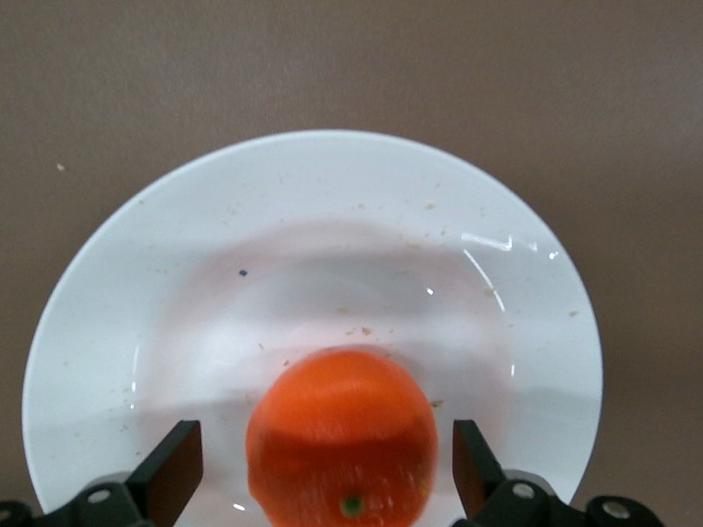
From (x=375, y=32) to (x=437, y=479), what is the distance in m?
0.201

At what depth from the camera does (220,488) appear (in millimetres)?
195

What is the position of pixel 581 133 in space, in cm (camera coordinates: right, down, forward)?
(10.2, -6.0, 18.9)

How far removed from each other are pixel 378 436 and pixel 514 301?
87mm

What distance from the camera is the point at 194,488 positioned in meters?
0.145

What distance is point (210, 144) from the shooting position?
17.2 centimetres

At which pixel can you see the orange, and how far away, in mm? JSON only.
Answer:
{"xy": [344, 440], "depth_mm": 139}

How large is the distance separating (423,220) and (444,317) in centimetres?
4.8

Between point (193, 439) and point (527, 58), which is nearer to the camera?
point (193, 439)

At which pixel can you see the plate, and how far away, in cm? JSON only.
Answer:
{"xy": [309, 220], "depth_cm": 16.7}

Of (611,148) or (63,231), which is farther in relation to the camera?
(611,148)

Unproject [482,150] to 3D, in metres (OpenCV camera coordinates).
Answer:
(0.056, -0.051, 0.186)

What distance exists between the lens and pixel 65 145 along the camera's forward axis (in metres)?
0.165

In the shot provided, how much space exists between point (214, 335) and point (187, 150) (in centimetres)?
7.7

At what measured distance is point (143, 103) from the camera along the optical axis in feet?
0.544

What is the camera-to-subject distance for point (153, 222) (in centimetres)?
14.8

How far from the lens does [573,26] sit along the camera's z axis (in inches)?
7.11

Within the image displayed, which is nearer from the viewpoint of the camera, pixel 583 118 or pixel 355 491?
pixel 355 491

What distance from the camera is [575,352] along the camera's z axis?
189 millimetres
